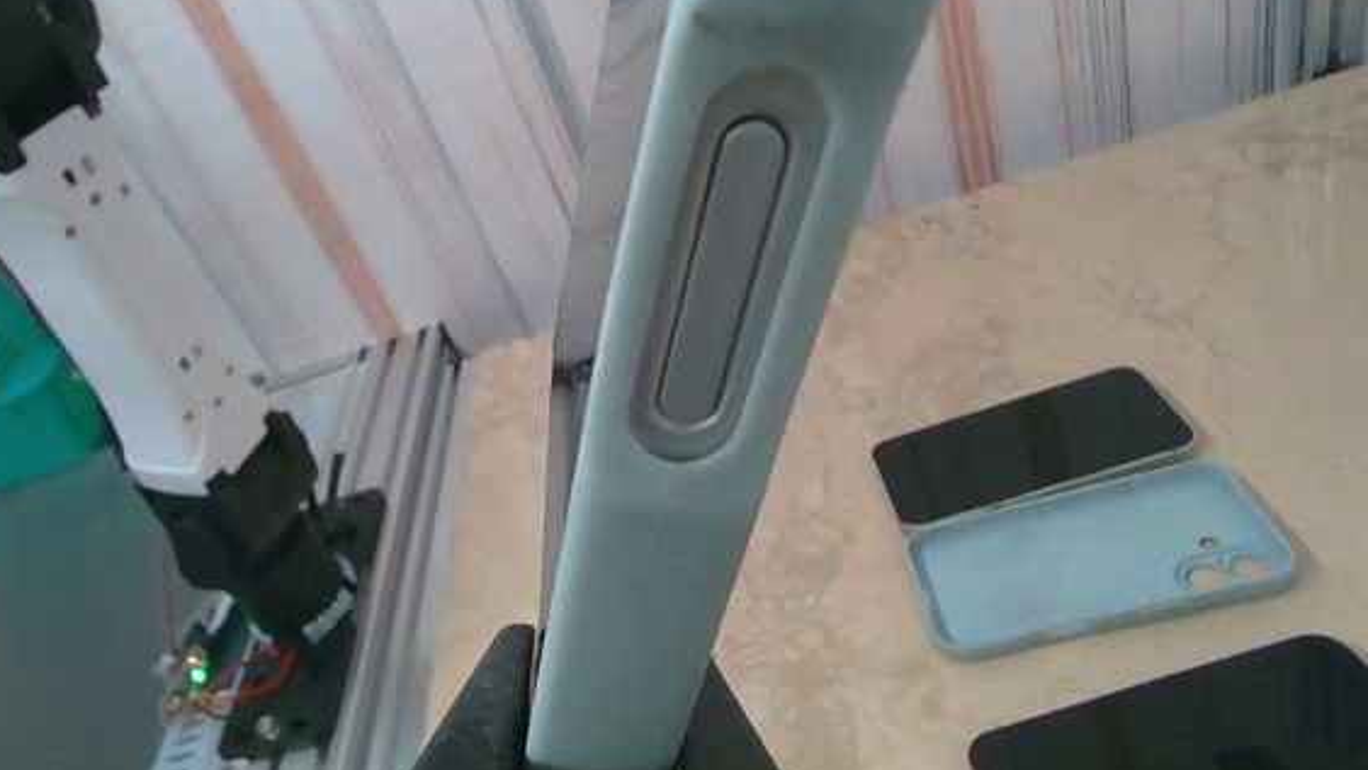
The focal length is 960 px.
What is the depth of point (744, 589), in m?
0.50
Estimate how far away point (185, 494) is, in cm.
51.0
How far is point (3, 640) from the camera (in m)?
0.72
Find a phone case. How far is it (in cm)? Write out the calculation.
Position in the image: (1169, 540)
Endpoints: (922, 597), (1268, 519)
Apparent size = sqrt((1268 - 922)^2 + (597 - 519)^2) = 355 px
Physical size ≈ 15.2 cm
Distance = focal length * physical size / apparent size = 960 * 15.2 / 355 = 41.1 cm
